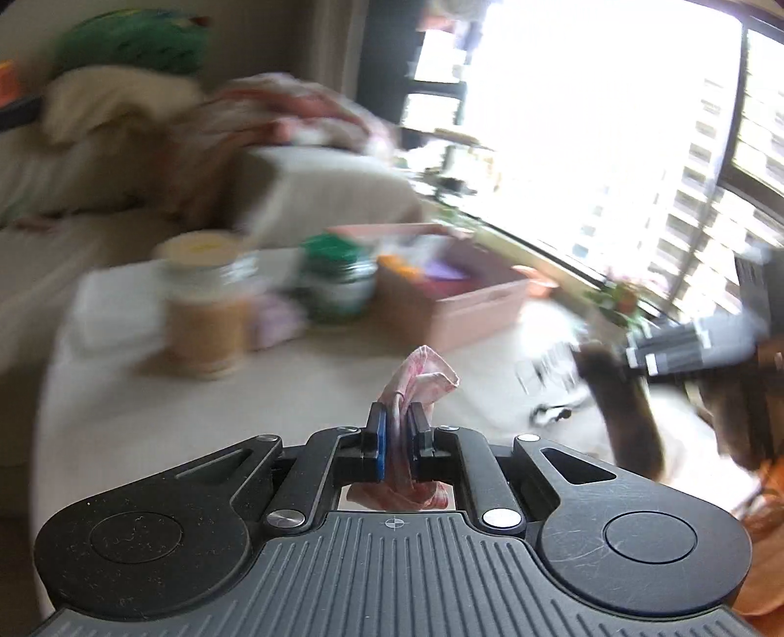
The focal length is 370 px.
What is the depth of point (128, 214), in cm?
68.7
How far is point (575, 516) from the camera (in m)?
0.06
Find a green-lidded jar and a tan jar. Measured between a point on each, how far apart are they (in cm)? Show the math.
Green-lidded jar: at (336, 270), depth ≈ 32.6 cm
Tan jar: at (208, 273), depth ≈ 22.2 cm
Difference across the image ≈ 7.3 cm
Depth difference = 32.6 - 22.2 = 10.4 cm
Total distance = √(difference across the image² + depth difference²) = √(7.3² + 10.4²) = 12.7 cm
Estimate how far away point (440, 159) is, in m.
2.77
